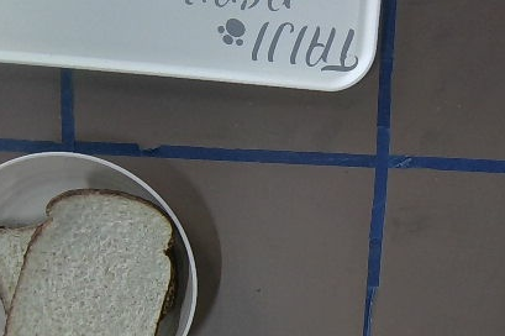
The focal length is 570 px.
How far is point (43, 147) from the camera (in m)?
0.45
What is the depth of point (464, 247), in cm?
46.0
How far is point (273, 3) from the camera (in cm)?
42.7
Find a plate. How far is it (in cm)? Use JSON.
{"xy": [11, 195], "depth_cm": 43.9}
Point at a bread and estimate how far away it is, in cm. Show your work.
Position in the image: (94, 294)
Opposite edges: (21, 267), (172, 295)
Size in pixels = √((172 − 21)² + (295 − 267)²) = 154 px
True size ≈ 10.5 cm
Depth = focal length × true size / size in pixels = 570 × 10.5 / 154 = 38.9 cm
